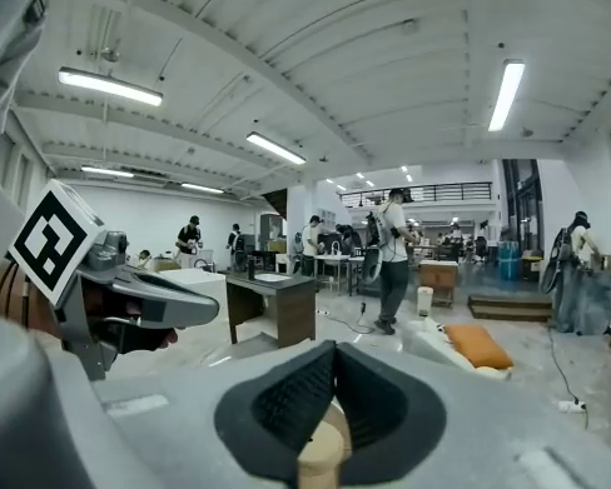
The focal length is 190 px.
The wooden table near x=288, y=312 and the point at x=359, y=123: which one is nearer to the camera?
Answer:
the wooden table near x=288, y=312
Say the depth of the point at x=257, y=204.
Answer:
669cm
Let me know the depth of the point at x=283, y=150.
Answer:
301cm
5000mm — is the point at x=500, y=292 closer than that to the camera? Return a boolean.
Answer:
true
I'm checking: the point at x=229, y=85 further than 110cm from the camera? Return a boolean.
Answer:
true
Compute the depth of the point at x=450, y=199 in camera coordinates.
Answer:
450cm
